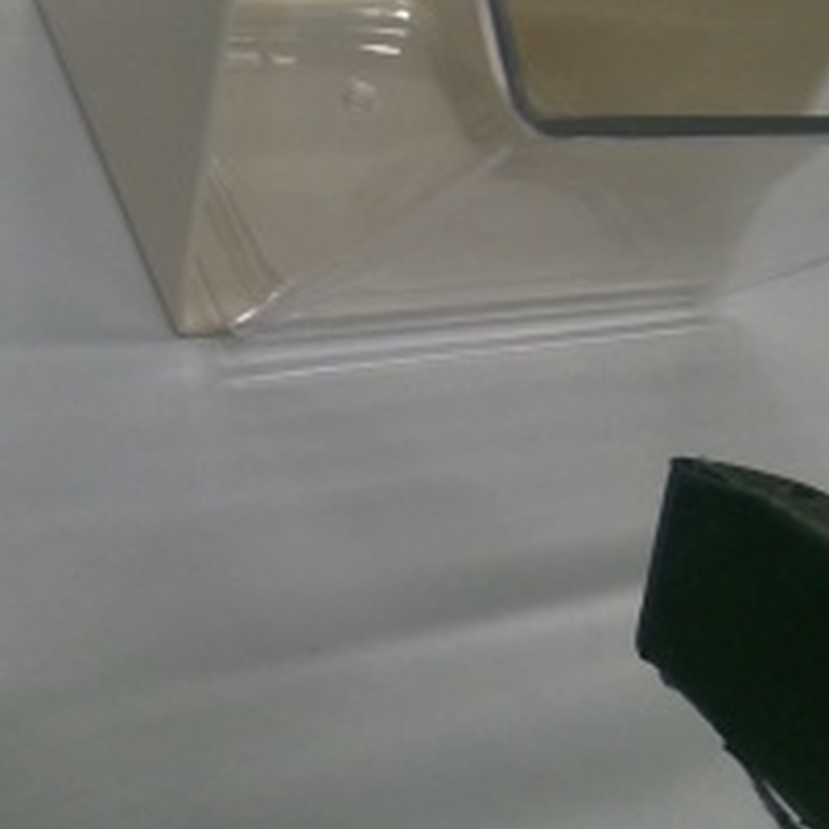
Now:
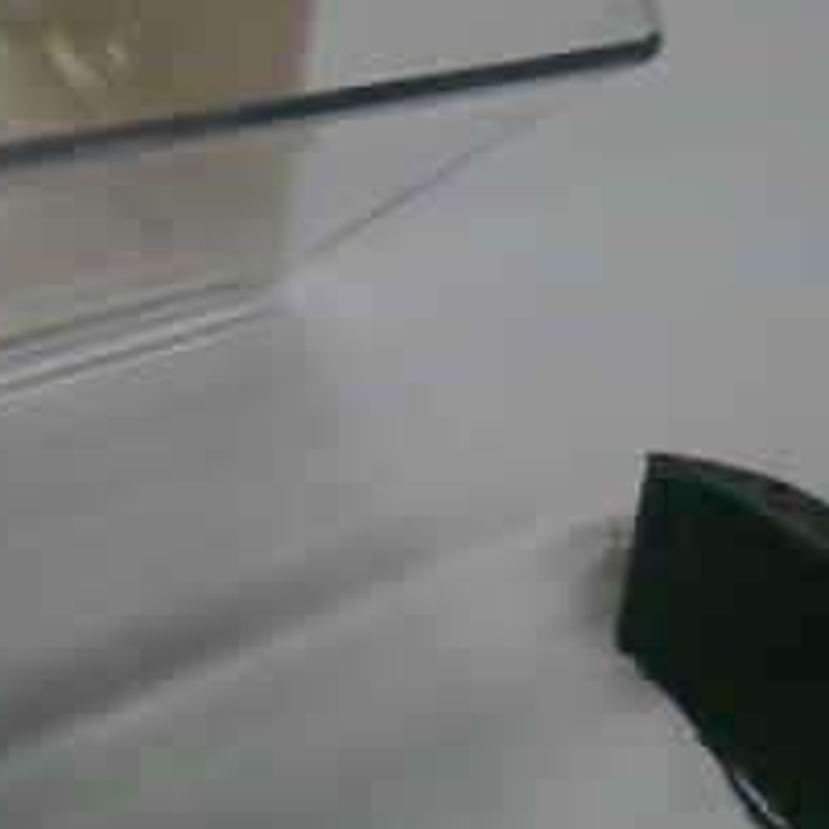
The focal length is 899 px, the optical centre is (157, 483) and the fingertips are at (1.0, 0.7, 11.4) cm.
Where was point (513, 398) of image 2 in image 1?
out of view
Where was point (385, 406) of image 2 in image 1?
[819, 410]
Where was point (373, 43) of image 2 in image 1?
out of view
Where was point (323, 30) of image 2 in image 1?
out of view
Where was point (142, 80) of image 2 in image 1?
[639, 87]
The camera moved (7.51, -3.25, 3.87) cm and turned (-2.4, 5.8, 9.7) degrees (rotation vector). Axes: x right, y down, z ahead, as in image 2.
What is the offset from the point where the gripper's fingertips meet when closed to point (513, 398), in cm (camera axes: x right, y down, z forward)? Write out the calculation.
Match in image 1: out of view, so can't triangulate
Depth ≈ 17.1 cm
Right of the camera = (x − centre x) × depth ÷ focal length = (513 − 157) × 17.1 ÷ 899 = 6.8 cm
Down from the camera = (y − centre y) × depth ÷ focal length = (398 − 483) × 17.1 ÷ 899 = -1.6 cm
Offset = (right, down, depth) − fingertips = (6.8, -1.6, 17.1) − (1.0, 0.7, 11.4) = (5.8, -2.3, 5.7) cm
Between the fingers? no
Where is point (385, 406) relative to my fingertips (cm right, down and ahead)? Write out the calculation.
Match in image 1: (819, 410)
Lens distortion: small
Corrected for the turn = (819, 410) rotated by (2.4, -5.8, -9.7) degrees = (669, 281)
Parallax in x = 669 − 385 = 284 px
Pixels from centre = 669 − 157 = 512 px
Depth = (focal length × move right − pixels from centre × move ahead) ÷ parallax = (899 × 7.51 − 512 × 3.87) ÷ 284 = (6751.49 − 1981.44) ÷ 284 = 4770.05 ÷ 284 = 16.8 cm
Right of the camera = (x − centre x) × depth ÷ focal length = (385 − 157) × 16.8 ÷ 899 = 4.3 cm
Down from the camera = (y − centre y) × depth ÷ focal length = (406 − 483) × 16.8 ÷ 899 = -1.4 cm
Offset = (right, down, depth) − fingertips = (4.3, -1.4, 16.8) − (1.0, 0.7, 11.4) = (3.3, -2.1, 5.4) cm
Between the fingers? no
